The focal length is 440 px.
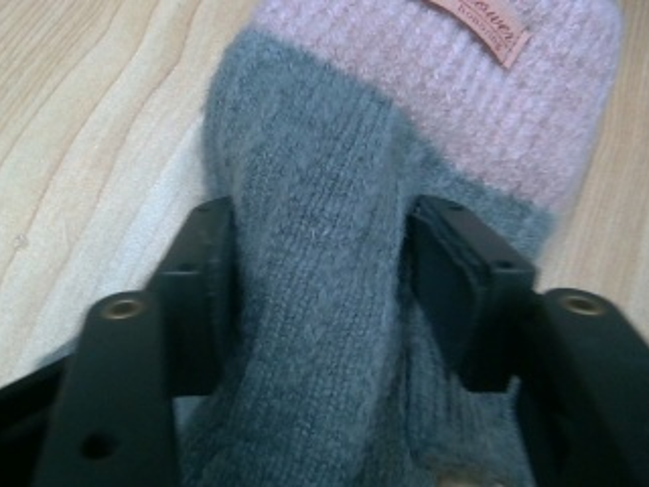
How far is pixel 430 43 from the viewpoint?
11.1 centimetres

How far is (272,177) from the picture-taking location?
9.3 cm

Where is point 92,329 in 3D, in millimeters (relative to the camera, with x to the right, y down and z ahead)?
(-34, 13, 63)

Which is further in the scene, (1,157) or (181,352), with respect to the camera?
(1,157)

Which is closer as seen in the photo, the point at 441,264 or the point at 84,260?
the point at 441,264

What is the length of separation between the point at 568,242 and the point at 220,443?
10.3 cm

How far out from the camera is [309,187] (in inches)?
3.63

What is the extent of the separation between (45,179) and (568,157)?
141 millimetres

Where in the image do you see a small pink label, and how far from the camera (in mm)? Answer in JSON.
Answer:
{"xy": [481, 31], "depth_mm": 113}

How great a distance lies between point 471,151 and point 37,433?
0.105m

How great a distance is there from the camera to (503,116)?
0.369 feet

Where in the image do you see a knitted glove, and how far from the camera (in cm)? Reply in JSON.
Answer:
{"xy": [376, 203], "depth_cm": 9.4}

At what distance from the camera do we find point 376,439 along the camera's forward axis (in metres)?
0.089

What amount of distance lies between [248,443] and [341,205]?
50mm

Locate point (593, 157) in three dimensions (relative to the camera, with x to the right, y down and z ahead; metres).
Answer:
(0.079, -0.025, 0.134)

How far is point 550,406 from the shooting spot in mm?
63

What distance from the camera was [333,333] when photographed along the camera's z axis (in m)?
0.086

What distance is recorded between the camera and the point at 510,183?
0.111 m

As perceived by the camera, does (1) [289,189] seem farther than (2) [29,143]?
No
